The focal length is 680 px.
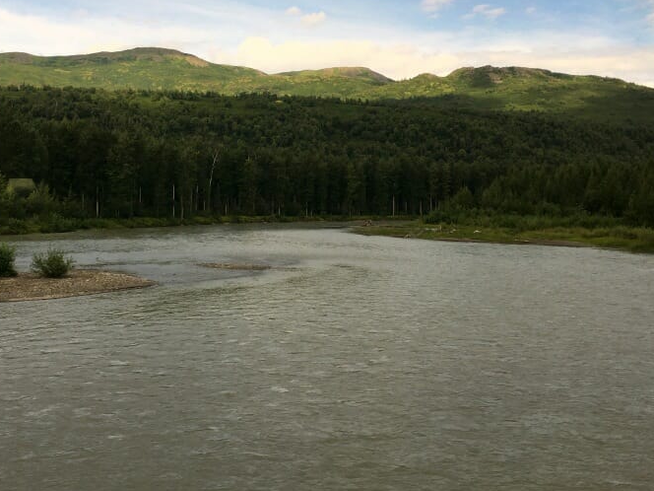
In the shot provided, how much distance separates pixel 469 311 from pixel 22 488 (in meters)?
25.7

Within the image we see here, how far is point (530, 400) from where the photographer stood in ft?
65.5

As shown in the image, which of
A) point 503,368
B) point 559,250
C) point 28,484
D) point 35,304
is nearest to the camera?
point 28,484

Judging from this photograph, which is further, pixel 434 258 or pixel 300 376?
pixel 434 258

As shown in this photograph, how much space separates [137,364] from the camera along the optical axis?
22902 millimetres

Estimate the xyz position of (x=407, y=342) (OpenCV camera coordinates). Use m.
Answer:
(3.12, 3.80, 27.25)

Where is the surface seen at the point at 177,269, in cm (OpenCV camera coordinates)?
(-1159, 189, 5253)

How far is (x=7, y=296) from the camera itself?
35977mm

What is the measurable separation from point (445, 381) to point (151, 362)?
386 inches

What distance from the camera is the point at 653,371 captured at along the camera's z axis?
2364 centimetres

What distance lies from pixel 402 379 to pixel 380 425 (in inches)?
176

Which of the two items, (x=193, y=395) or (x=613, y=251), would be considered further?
(x=613, y=251)

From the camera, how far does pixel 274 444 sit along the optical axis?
52.6 ft

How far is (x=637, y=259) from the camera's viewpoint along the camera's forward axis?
222ft

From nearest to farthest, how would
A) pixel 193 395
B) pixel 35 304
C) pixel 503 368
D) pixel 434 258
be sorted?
pixel 193 395 → pixel 503 368 → pixel 35 304 → pixel 434 258

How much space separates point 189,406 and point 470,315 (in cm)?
1856

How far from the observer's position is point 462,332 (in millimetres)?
29603

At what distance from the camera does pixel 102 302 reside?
3563 centimetres

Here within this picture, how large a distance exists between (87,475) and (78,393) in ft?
19.3

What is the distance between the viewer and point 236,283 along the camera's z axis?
148 ft

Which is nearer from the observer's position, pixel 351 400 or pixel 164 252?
pixel 351 400

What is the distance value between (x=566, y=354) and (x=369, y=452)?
12.8m

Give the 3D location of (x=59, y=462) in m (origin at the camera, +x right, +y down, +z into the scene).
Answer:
(-5.72, 4.64, 14.48)
